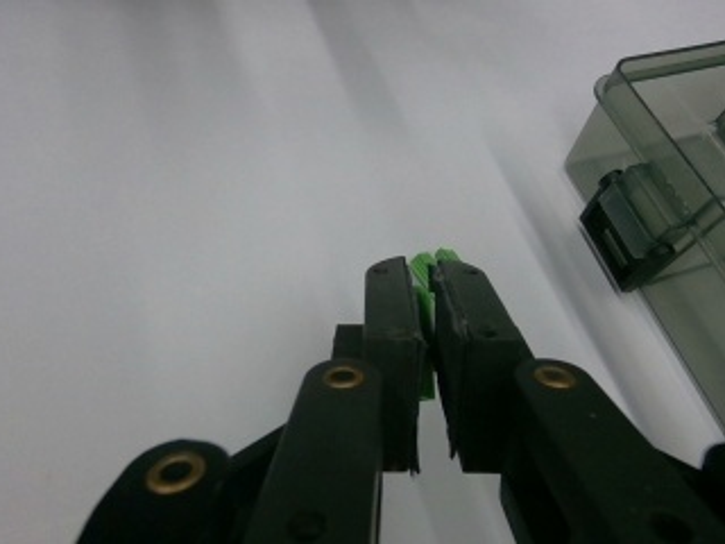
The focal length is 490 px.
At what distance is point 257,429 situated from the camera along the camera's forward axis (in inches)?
4.89

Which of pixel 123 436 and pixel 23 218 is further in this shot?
pixel 23 218

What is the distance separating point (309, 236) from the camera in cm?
15.0

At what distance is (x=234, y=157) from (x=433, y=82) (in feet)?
0.259

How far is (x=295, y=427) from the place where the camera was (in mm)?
61

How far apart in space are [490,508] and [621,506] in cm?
7.9

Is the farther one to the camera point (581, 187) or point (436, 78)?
point (436, 78)

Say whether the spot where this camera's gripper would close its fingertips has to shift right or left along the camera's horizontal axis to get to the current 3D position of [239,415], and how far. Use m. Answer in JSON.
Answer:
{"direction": "left", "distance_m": 0.044}

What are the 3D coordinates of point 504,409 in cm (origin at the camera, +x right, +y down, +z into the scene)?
(2.2, 2.1, 7.4)

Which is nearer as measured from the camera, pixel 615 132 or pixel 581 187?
pixel 615 132

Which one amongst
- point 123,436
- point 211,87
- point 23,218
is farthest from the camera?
point 211,87

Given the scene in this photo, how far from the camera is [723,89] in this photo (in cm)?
15.4

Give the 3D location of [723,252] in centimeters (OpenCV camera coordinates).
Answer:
(8.3, -0.4, 10.9)

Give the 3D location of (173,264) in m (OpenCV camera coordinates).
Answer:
(-0.055, -0.002, 0.145)

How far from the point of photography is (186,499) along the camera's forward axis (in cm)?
5.3

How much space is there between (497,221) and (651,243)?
0.152 ft

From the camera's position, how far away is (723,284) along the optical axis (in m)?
0.111

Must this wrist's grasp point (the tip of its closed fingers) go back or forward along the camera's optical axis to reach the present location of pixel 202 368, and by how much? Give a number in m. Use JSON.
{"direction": "forward", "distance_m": 0.019}

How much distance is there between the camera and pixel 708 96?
15.5cm

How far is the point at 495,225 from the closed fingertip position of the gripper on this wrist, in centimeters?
5.6

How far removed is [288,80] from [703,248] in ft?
0.468

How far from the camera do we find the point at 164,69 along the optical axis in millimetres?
182

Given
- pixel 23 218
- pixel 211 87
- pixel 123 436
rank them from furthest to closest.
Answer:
pixel 211 87 → pixel 23 218 → pixel 123 436

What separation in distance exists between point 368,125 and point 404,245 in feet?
0.163

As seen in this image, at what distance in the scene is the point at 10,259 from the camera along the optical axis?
144 mm

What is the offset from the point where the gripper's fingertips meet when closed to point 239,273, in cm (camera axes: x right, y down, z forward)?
(-4.8, -0.6, 3.2)

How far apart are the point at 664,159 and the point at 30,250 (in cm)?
17.5
